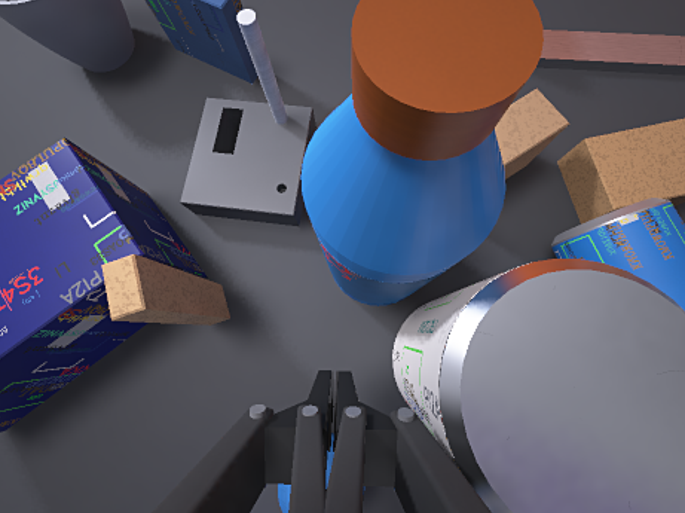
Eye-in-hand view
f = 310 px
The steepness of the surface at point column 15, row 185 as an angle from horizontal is 0 deg.
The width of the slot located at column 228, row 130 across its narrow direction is 1.4 cm.
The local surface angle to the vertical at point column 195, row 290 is 0 deg.
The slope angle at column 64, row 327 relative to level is 90 deg.
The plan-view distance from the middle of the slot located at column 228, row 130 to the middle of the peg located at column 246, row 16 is 3.5 cm.
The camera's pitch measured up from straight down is 14 deg.
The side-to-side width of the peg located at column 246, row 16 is 0.8 cm.
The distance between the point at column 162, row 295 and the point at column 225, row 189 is 8.5 cm.
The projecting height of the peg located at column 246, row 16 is 6.5 cm.
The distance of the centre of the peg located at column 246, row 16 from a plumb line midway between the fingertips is 16.1 cm.
